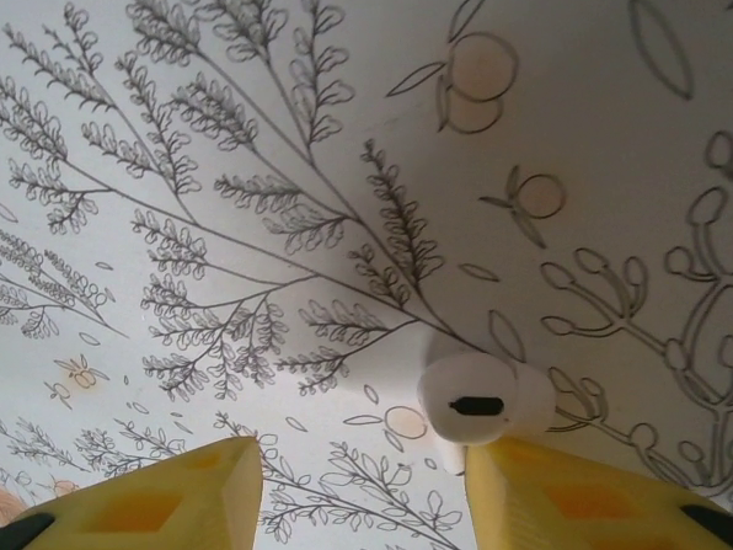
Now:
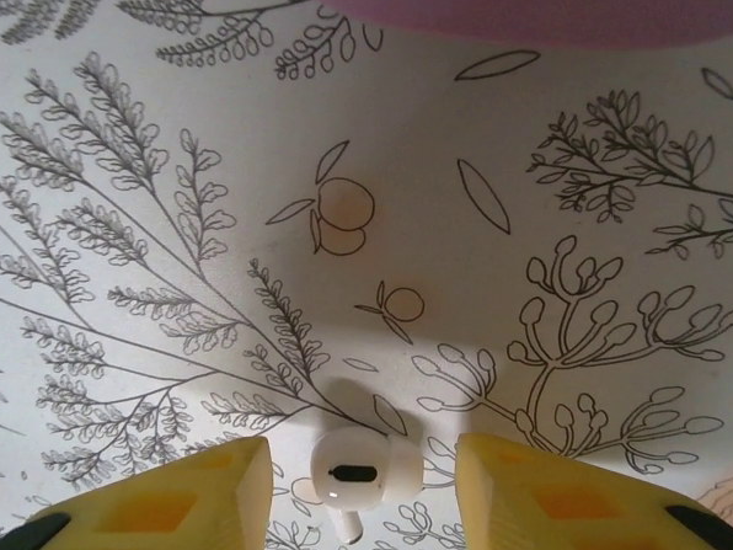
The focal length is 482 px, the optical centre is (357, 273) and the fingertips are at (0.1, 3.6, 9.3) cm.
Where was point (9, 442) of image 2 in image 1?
[114, 344]
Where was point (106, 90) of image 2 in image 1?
out of view
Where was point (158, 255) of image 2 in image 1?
[267, 137]
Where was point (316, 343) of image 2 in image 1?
[430, 244]
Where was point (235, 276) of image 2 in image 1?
[347, 161]
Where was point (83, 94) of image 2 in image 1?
out of view
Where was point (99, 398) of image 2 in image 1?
[198, 301]
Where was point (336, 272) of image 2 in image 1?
[461, 155]
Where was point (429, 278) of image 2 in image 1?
[575, 162]
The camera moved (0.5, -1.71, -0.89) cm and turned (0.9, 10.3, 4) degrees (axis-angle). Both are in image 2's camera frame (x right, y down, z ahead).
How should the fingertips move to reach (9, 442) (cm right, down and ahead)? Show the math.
Same point in image 1: (114, 344)
Lens distortion: small
With the camera's turn undone = (114, 344) rotated by (-0.9, -10.3, -4) degrees = (-1, 383)
Parallax in y = 383 - 442 = -59 px
Pixels from centre = 383 - 273 = 110 px
Depth = (focal length · move down - pixels from centre · move ahead) / parallax = (482 · (-1.71) - 110 · (-0.89)) / (-59) = (-824.22 - (-97.9)) / (-59) = -726.32 / (-59) = 12.3 cm
Right of the camera = (x - centre x) · depth / focal length = (9 - 357) · 12.3 / 482 = -8.9 cm
Down from the camera = (y - centre y) · depth / focal length = (442 - 273) · 12.3 / 482 = 4.3 cm
From the fingertips = (right, down, depth) - fingertips = (-8.9, 4.3, 12.3) - (0.1, 3.6, 9.3) = (-9.0, 0.7, 3.0) cm
Is that point where the fingertips would close? no
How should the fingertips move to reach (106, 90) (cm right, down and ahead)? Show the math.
Same point in image 1: out of view, so can't triangulate
Depth by eye ≈ 7.5 cm
Right of the camera = (x - centre x) · depth / focal length = (106 - 357) · 7.5 / 482 = -3.9 cm
Down from the camera = (y - centre y) · depth / focal length = (90 - 273) · 7.5 / 482 = -2.8 cm
From the fingertips = (right, down, depth) - fingertips = (-3.9, -2.8, 7.5) - (0.1, 3.6, 9.3) = (-4.0, -6.4, -1.8) cm
Is that point where the fingertips would close? no
